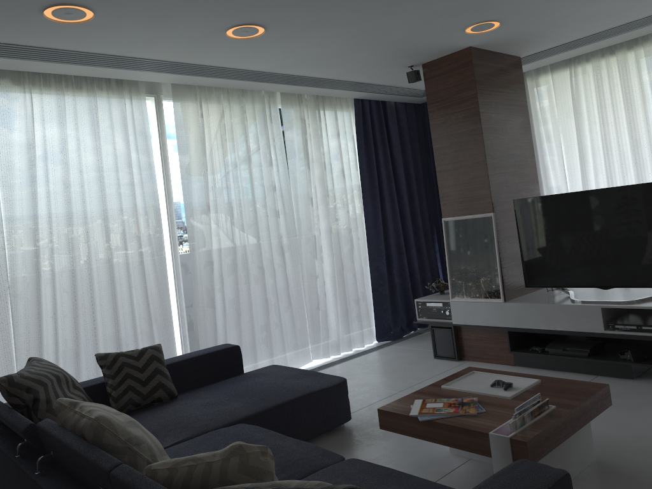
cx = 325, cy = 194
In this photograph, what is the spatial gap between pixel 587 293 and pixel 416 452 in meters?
2.11

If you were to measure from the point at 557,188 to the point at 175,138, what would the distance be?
3.69m

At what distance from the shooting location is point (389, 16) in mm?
3613

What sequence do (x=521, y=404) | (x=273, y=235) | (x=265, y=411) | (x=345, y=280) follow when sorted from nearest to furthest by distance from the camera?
(x=521, y=404) < (x=265, y=411) < (x=273, y=235) < (x=345, y=280)

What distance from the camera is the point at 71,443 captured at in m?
2.04

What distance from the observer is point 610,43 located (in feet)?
16.3

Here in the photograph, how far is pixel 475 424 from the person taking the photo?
2.43 metres

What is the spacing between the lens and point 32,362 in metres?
3.04

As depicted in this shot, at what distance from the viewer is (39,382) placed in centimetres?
280

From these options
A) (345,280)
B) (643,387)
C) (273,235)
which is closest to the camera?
(643,387)

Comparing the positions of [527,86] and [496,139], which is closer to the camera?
[496,139]

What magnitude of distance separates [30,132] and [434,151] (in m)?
3.12

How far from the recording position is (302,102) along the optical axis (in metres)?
5.46

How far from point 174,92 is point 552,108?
363cm

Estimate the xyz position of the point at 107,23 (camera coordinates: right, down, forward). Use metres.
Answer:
(-1.23, -0.97, 3.17)

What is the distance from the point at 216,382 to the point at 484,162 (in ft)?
8.58

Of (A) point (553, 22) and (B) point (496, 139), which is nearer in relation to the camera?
(A) point (553, 22)

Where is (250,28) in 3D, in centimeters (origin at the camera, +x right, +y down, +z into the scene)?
(-47, -104, 351)

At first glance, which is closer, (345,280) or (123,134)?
(123,134)

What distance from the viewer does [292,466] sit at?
7.59ft

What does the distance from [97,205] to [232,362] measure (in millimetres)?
1510

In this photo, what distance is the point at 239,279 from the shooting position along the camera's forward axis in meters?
4.81

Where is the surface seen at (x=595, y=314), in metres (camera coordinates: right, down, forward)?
(1.84, 0.82, 3.85)
